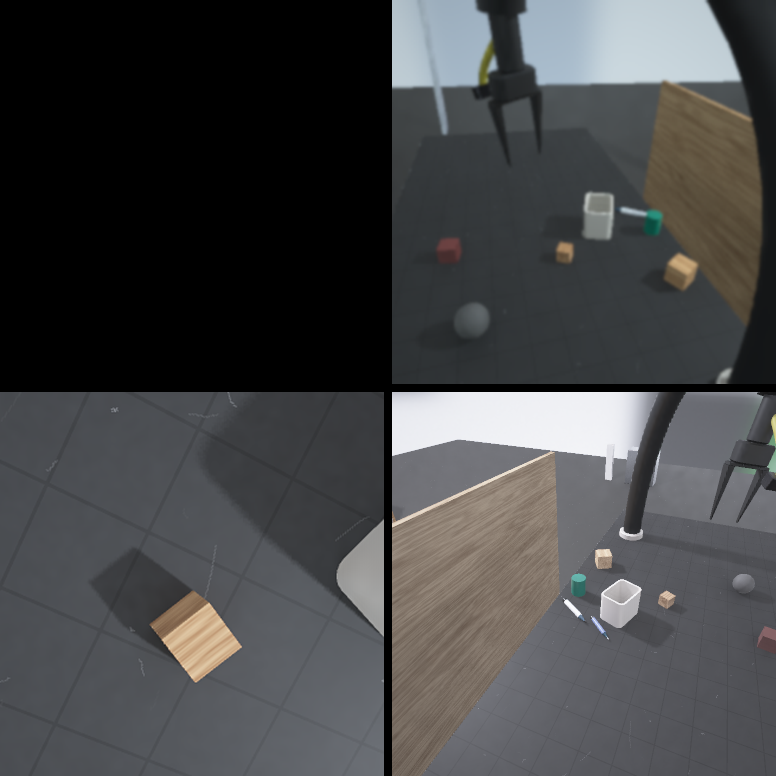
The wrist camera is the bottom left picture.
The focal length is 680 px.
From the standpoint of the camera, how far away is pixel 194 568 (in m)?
0.371

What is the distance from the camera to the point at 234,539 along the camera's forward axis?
0.374 m

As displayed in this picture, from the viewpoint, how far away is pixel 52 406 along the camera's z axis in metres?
0.335

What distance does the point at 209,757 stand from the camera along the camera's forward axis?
39.7cm

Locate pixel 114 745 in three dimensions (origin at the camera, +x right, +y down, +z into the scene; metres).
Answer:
(-0.044, 0.092, 0.380)

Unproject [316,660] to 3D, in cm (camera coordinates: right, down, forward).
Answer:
(7.1, 4.4, 40.2)

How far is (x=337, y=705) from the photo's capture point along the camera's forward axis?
412 mm

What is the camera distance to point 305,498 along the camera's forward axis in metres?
0.380

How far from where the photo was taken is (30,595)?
35.0 cm

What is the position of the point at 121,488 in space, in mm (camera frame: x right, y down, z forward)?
(-37, -49, 352)

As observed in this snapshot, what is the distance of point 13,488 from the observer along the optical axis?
0.337 metres

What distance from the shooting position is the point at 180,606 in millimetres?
365
